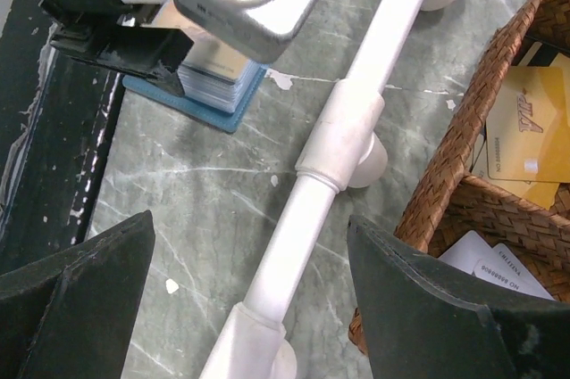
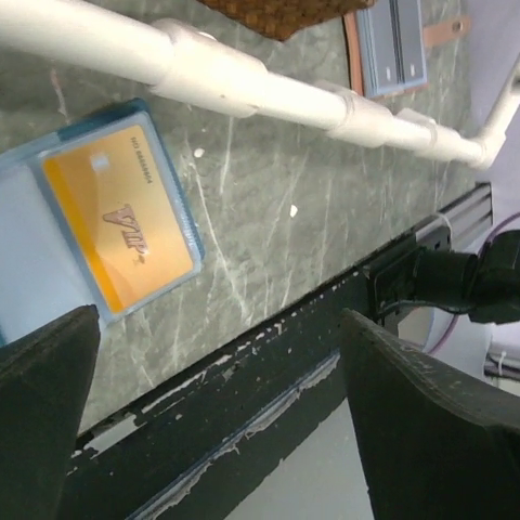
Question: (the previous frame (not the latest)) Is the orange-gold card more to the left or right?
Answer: right

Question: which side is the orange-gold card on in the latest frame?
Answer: left

